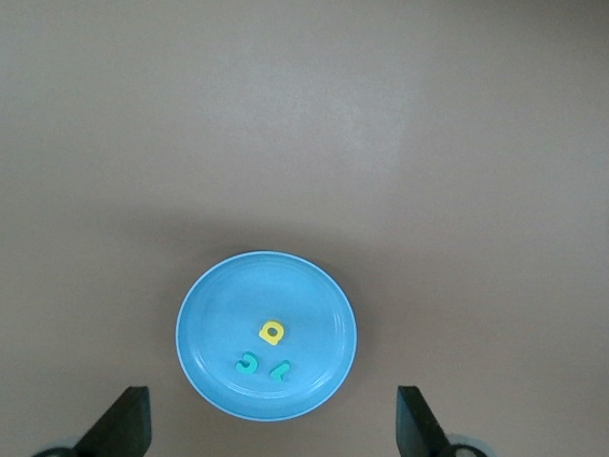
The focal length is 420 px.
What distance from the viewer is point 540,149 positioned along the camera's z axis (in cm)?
45.5

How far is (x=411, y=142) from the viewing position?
1.479ft

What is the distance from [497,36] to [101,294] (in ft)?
1.677

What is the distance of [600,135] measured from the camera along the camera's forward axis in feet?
1.490

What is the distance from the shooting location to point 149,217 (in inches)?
17.93

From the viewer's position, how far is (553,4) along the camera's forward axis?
0.433 m

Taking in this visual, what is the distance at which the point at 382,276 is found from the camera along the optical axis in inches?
18.60

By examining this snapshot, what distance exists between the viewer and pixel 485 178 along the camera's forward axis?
458mm

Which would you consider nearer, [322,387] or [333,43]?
[333,43]

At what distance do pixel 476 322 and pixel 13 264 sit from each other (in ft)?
1.742

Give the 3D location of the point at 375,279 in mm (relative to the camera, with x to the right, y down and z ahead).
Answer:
(80, 58, 473)

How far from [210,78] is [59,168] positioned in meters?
0.190

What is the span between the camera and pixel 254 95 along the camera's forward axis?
439mm

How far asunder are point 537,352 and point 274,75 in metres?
0.437

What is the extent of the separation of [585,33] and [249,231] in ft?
1.342

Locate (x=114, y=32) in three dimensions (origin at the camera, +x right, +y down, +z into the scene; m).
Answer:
(-0.194, -0.200, 0.426)

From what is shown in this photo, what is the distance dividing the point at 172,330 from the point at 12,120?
282 mm

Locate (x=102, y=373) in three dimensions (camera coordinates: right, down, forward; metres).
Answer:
(-0.237, 0.170, 0.482)

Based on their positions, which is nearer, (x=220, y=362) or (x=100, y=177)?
(x=100, y=177)

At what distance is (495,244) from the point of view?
0.470 metres

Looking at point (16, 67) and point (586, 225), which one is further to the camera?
point (586, 225)
